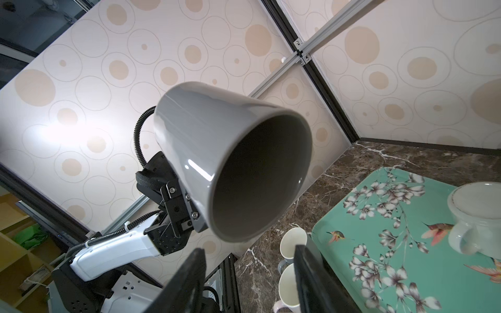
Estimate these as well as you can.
how much do we shift the wrist sideways to center the fingers on the green tray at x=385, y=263
Give it in millimetres. A rough figure will do. Format: JSON Count right as positive. -> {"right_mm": 285}
Horizontally speaking, is the white mug at x=287, y=287 right of the tool tip? Format: JSON -> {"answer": true}
Estimate how much forward motion is left before the fingertips draw level with the green tray. Give it in millimetres. A rough figure will do. Format: JSON -> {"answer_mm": 166}
If the gripper moves 70 mm in the direction it points, is it still short of the white mug at x=287, y=287, or not? Format: JSON -> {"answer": true}
